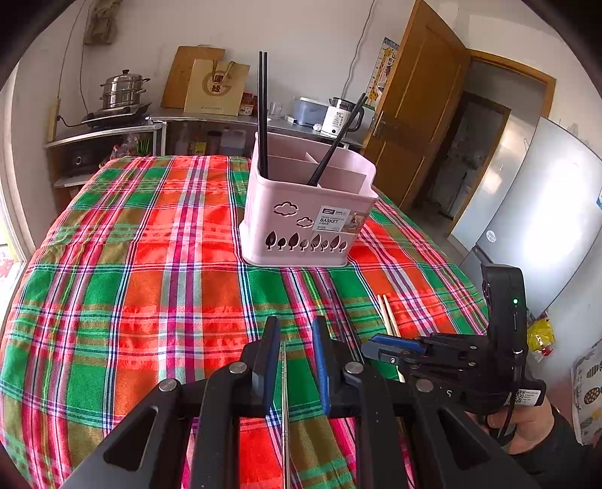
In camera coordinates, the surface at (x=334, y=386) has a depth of 7.1 cm.
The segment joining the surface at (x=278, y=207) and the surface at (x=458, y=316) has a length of 33.2 cm.
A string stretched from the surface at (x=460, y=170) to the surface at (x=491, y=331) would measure 413.9 cm.
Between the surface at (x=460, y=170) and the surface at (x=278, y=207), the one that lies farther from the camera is the surface at (x=460, y=170).
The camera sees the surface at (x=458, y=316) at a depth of 31.3 cm.
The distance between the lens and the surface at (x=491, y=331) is 10.9 cm.
